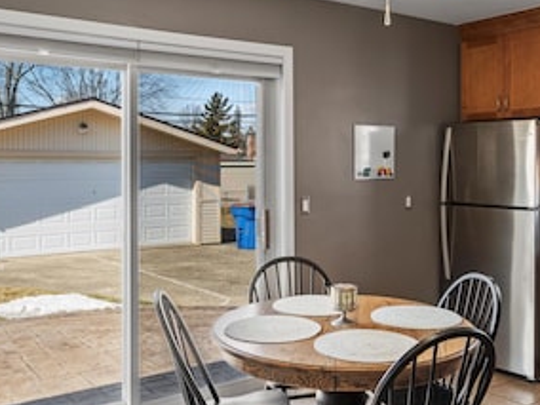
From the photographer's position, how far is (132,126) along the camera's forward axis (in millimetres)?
3511

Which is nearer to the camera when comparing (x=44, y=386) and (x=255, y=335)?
(x=255, y=335)

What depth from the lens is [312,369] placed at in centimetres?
217

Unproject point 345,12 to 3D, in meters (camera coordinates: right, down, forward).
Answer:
(0.49, -1.24, 4.20)

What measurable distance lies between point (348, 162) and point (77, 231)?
1.74m

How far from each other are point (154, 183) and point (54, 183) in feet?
1.70

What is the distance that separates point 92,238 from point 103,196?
224 millimetres

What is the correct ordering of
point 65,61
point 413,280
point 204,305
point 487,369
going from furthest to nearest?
point 413,280 > point 204,305 > point 65,61 > point 487,369

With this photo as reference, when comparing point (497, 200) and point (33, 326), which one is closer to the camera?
point (33, 326)

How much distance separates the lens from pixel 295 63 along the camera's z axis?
400 centimetres

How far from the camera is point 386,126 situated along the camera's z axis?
4421 mm

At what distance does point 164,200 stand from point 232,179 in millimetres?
461

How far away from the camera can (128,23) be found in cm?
339

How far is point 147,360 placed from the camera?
3739 millimetres

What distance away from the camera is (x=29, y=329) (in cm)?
345

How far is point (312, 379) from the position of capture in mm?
2178

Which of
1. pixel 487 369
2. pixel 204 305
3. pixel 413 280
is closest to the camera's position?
pixel 487 369

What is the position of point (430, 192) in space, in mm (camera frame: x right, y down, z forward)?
(1168, -73, 4702)

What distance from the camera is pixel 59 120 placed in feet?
11.1

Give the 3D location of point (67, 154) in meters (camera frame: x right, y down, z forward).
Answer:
(-1.03, -0.25, 3.42)

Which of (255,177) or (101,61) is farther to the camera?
(255,177)

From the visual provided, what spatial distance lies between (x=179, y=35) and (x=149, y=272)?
4.25ft

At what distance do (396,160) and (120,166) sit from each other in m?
1.92
